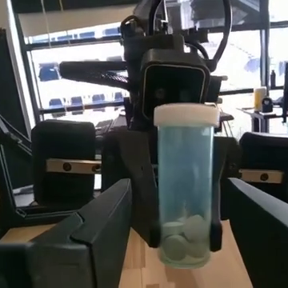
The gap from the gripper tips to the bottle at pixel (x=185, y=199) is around 0.8cm.
